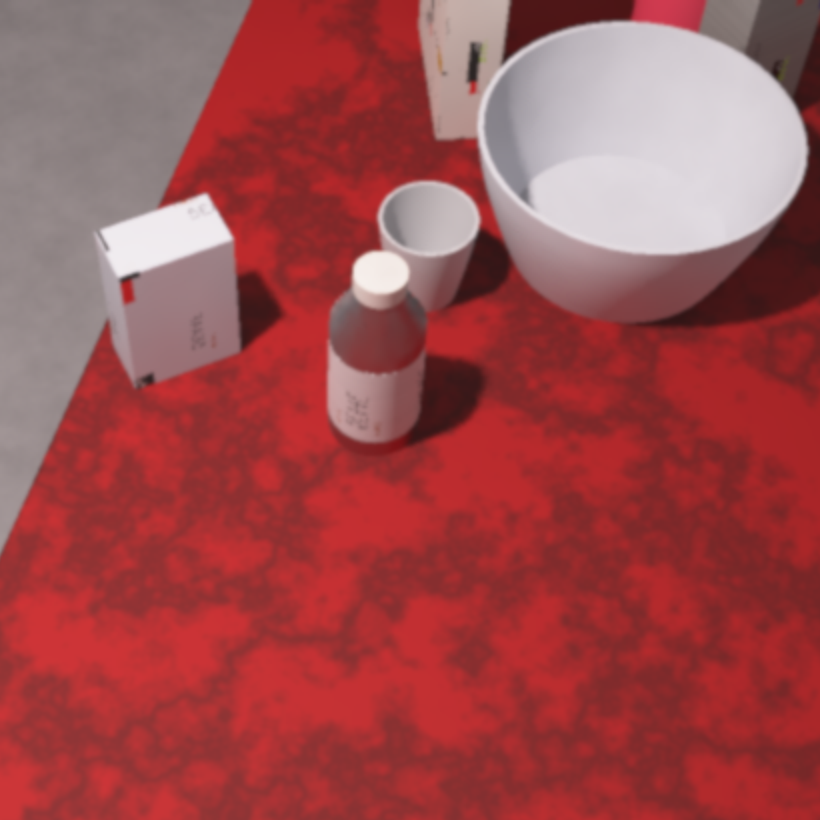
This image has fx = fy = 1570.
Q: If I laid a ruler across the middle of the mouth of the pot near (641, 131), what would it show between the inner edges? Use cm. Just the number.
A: 19.5
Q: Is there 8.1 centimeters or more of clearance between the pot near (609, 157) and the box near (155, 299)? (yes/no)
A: yes
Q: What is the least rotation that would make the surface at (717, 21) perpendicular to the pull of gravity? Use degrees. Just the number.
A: 90
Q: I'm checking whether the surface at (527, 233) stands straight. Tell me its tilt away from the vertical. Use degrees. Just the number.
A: 13
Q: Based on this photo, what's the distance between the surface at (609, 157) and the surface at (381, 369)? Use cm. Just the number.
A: 30.8
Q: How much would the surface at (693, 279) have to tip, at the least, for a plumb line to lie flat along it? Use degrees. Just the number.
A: 15
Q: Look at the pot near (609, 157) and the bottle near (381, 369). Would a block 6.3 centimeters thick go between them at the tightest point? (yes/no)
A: yes
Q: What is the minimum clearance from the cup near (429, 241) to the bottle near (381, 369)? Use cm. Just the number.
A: 5.4
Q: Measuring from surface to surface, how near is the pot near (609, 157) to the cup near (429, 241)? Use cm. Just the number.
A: 1.2
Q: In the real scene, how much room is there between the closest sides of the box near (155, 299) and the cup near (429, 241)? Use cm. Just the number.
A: 10.0
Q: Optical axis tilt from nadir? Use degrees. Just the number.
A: 36
